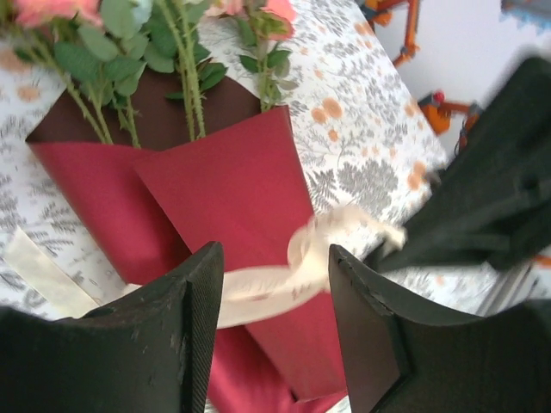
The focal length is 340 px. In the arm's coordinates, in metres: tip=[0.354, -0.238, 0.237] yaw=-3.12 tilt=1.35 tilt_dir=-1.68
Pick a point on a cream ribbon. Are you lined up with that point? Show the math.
Cream ribbon: at (256, 292)
Going straight down, the gripper lands at: (164, 311)
Error right in the picture ≈ 0.010 m
Error up in the picture ≈ -0.011 m, after correcting for the viewing angle (in raw pixels, the point is above the landing spot)
Picture right, in the arm's axes = (cos(yaw), sin(yaw)) = (cos(-3.12), sin(-3.12)) = (-1.000, -0.022)
Picture up, in the arm's axes = (-sin(yaw), cos(yaw)) = (0.022, -1.000)
Move = error right · picture right + error up · picture up = 0.010 · (-1.000, -0.022) + (-0.011) · (0.022, -1.000) = (-0.010, 0.011) m
New position = tip + move = (0.354, -0.238) + (-0.010, 0.011) = (0.344, -0.227) m
Distance to move = √((-0.010)² + 0.011²) = 0.015 m
Lined up (within 0.02 m)? 0.015 < 0.02, so yes
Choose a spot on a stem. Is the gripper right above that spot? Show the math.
Stem: at (184, 86)
Going straight down, the gripper lands at: (164, 311)
Error right in the picture ≈ -0.021 m, after correcting for the viewing angle (in raw pixels, the point is right of the landing spot)
Error up in the picture ≈ 0.250 m
Picture right, in the arm's axes = (cos(yaw), sin(yaw)) = (cos(-3.12), sin(-3.12)) = (-1.000, -0.022)
Picture up, in the arm's axes = (-sin(yaw), cos(yaw)) = (0.022, -1.000)
Move = error right · picture right + error up · picture up = -0.021 · (-1.000, -0.022) + 0.250 · (0.022, -1.000) = (0.027, -0.250) m
New position = tip + move = (0.354, -0.238) + (0.027, -0.250) = (0.381, -0.488) m
Distance to move = √(0.027² + (-0.250)²) = 0.251 m
Lined up (within 0.02 m)? 0.251 ≥ 0.02, so no
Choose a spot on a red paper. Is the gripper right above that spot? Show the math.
Red paper: at (238, 181)
Going straight down, the gripper lands at: (164, 311)
Error right in the picture ≈ 0.049 m
Error up in the picture ≈ 0.136 m
Picture right, in the arm's axes = (cos(yaw), sin(yaw)) = (cos(-3.12), sin(-3.12)) = (-1.000, -0.022)
Picture up, in the arm's axes = (-sin(yaw), cos(yaw)) = (0.022, -1.000)
Move = error right · picture right + error up · picture up = 0.049 · (-1.000, -0.022) + 0.136 · (0.022, -1.000) = (-0.046, -0.137) m
New position = tip + move = (0.354, -0.238) + (-0.046, -0.137) = (0.308, -0.375) m
Distance to move = √((-0.046)² + (-0.137)²) = 0.145 m
Lined up (within 0.02 m)? 0.145 ≥ 0.02, so no
